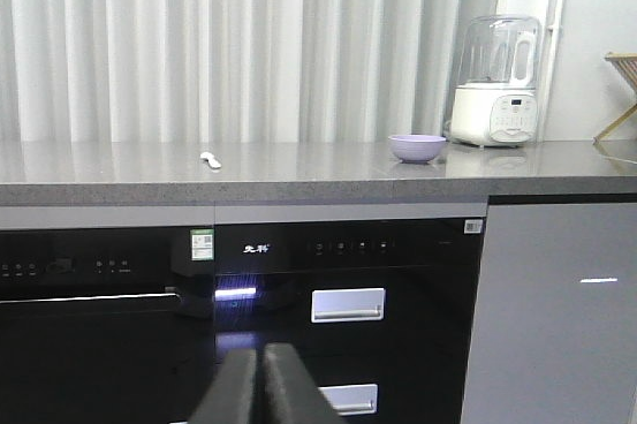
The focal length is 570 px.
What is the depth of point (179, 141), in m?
1.69
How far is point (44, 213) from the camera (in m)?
1.06
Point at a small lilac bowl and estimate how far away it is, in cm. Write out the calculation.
Pixel: (412, 149)
Endpoints: (391, 149), (441, 149)
Apparent span = 441 - 391 = 50 px
Real span ~ 11.2 cm
Distance = focal length * real span / apparent span = 570 * 11.2 / 50 = 127.7 cm
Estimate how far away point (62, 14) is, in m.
1.57
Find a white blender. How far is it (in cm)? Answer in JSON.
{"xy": [494, 108], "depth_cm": 157.4}
